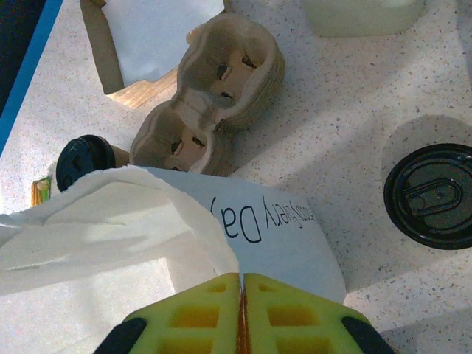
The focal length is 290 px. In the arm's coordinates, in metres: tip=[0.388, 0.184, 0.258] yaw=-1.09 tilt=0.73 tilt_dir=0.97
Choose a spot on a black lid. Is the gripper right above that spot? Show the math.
Black lid: pixel (428, 186)
Going straight down, the gripper lands at: (328, 245)
Error right in the picture ≈ 0.094 m
Error up in the picture ≈ 0.055 m
Picture right, in the arm's axes = (cos(yaw), sin(yaw)) = (cos(-1.09), sin(-1.09)) = (0.462, -0.887)
Picture up, in the arm's axes = (-sin(yaw), cos(yaw)) = (0.887, 0.462)
Move = error right * picture right + error up * picture up = 0.094 * (0.462, -0.887) + 0.055 * (0.887, 0.462) = (0.092, -0.058) m
Goal = tip + move = (0.388, 0.184) + (0.092, -0.058) = (0.480, 0.126) m
Length of the move = sqrt(0.092^2 + (-0.058)^2) = 0.109 m
Lined up (within 0.02 m)? 0.109 >= 0.02, so no
